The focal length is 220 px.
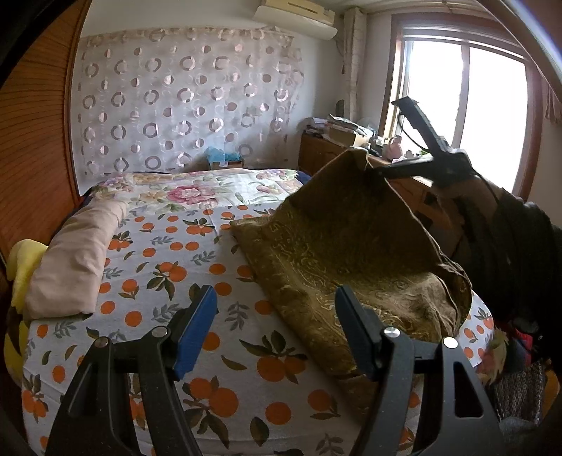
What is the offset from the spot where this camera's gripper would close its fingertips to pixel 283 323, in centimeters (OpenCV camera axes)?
(0.9, 5.3, 8.2)

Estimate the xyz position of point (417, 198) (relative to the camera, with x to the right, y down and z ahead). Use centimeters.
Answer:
(96.5, -27.2, 125.0)

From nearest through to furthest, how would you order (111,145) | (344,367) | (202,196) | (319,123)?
(344,367)
(202,196)
(111,145)
(319,123)

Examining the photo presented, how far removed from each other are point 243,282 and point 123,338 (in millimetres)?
153

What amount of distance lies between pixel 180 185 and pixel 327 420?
1239mm

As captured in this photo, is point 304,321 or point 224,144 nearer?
point 304,321

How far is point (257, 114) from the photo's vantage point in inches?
74.44

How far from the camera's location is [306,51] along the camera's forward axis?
1640mm

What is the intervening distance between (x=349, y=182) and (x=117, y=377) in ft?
1.005

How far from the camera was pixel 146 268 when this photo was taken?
24.2 centimetres

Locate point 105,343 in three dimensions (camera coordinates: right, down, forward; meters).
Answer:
(-0.066, 0.041, 0.058)

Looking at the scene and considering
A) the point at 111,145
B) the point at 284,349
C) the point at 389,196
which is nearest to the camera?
the point at 284,349

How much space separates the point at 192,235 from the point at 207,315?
0.788ft

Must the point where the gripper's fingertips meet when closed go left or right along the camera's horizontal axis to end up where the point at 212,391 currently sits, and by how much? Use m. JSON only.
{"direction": "left", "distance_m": 0.050}

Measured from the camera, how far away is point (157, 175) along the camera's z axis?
3.949 ft

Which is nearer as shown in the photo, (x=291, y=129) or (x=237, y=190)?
(x=237, y=190)

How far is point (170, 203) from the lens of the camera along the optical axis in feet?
3.035

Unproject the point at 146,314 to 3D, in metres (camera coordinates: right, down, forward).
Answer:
(-0.132, 0.079, 0.188)

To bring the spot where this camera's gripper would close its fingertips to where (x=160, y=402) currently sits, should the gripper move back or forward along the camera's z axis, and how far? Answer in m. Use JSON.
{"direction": "back", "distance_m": 0.089}

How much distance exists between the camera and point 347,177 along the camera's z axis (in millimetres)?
279

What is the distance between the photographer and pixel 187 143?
1.767 meters

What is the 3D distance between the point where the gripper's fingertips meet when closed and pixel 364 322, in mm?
62

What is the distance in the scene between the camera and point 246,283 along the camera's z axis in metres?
0.252

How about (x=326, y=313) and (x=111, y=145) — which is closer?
(x=326, y=313)

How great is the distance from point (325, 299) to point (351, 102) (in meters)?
2.274

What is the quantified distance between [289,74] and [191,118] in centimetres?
106.3
